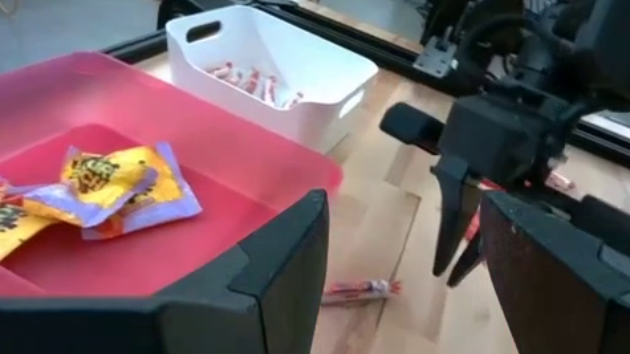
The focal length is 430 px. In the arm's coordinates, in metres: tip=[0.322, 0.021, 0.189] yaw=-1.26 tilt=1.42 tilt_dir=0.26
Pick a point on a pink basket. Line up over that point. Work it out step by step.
Pink basket: at (78, 101)
Where the gripper would land: below the image
Error right in the image ≈ -0.224 m
Error up in the image ≈ 0.252 m
Image right, in the arm's axes = (cos(yaw), sin(yaw)) = (cos(-1.26), sin(-1.26)) = (0.306, -0.952)
Image up, in the arm's axes = (-sin(yaw), cos(yaw)) = (0.952, 0.306)
Move = error right × image right + error up × image up = -0.224 × (0.306, -0.952) + 0.252 × (0.952, 0.306) = (0.171, 0.290) m
Goal = tip + move = (0.322, 0.021) + (0.171, 0.290) = (0.493, 0.311) m
Length of the move = √(0.171² + 0.290²) = 0.337 m
Lined up to begin with (within 0.02 m)? 0.337 ≥ 0.02, so no
